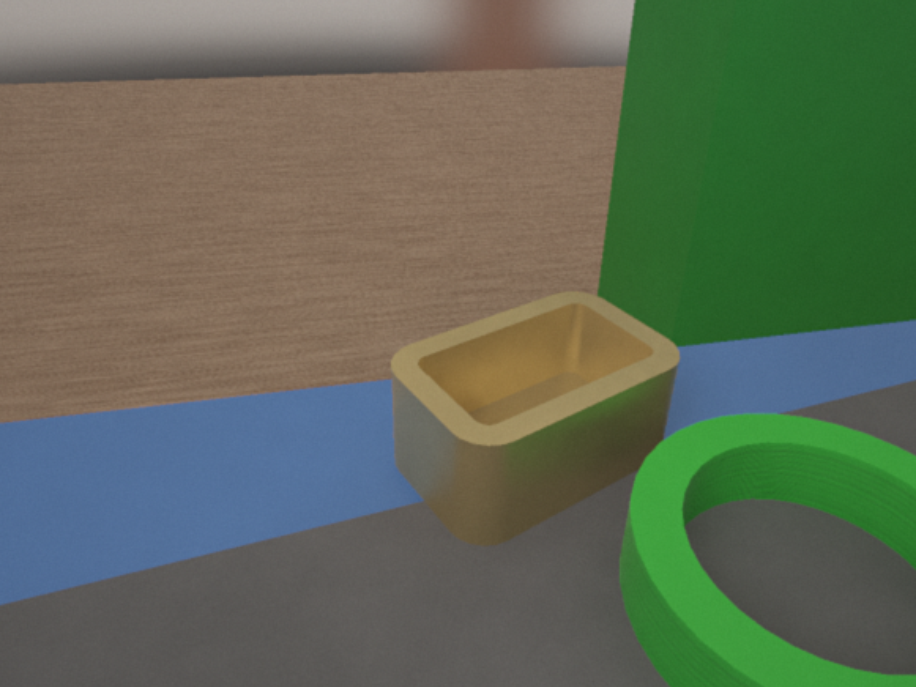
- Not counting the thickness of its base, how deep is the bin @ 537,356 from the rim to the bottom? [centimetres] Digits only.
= 3.1
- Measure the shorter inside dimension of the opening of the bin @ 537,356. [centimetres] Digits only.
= 3.9
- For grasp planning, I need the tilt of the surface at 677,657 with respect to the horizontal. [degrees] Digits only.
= 90
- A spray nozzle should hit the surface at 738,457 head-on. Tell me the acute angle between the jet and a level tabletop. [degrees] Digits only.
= 0
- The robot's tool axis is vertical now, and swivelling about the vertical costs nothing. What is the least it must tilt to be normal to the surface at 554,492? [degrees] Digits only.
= 90
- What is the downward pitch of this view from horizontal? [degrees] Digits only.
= 34
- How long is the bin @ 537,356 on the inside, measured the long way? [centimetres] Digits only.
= 7.0
